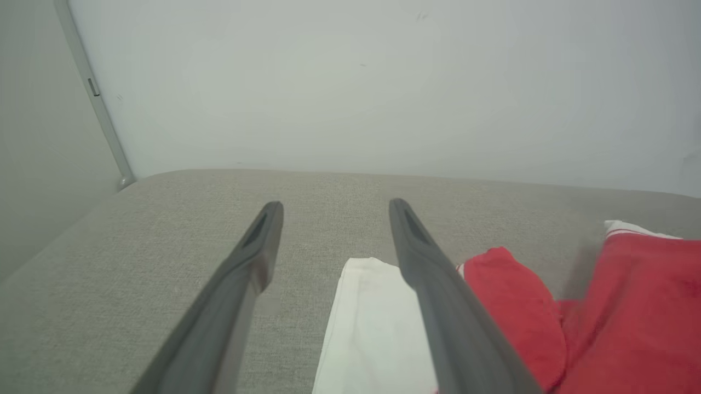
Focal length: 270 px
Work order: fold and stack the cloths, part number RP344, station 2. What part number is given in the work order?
RP344
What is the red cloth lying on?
A grey surface
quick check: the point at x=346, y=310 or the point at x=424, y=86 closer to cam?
The point at x=346, y=310.
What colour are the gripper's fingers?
Dark grey
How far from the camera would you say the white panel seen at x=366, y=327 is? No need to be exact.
22 centimetres.
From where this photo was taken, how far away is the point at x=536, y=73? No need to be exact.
53 centimetres.
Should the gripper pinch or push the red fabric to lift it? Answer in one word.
Pinch
